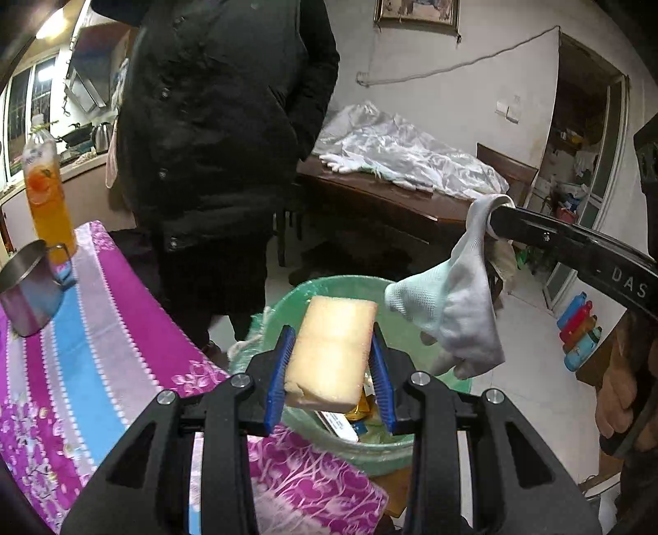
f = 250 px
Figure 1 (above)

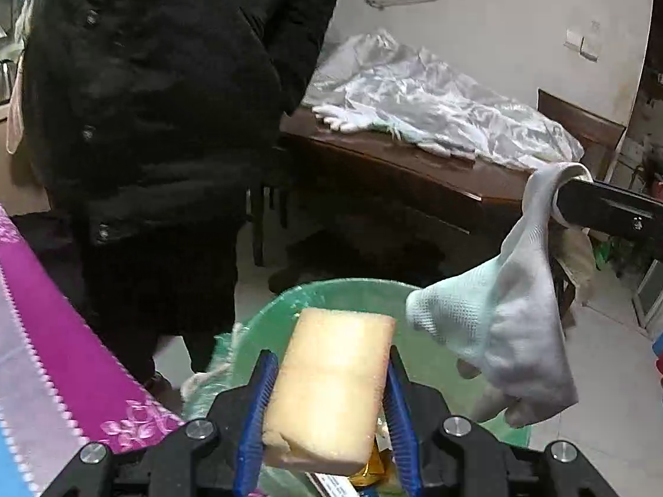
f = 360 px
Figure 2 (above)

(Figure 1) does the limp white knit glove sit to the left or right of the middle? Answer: right
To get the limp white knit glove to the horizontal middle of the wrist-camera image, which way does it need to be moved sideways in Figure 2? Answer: left
